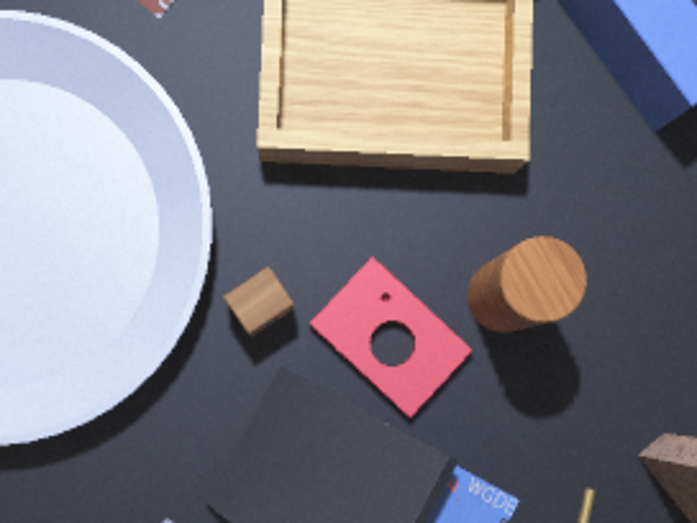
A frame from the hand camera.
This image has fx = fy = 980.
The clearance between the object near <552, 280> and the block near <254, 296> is 8.6 cm.
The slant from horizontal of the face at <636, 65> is 90°.
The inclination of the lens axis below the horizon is 82°.
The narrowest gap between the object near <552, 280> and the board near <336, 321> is 1.3 cm.
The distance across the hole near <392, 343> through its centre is 2.3 cm.
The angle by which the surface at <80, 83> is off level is 39°.
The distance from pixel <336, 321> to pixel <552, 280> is 11.4 cm.
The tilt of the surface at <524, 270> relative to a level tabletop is 0°.
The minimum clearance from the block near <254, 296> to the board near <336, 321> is 1.1 cm.
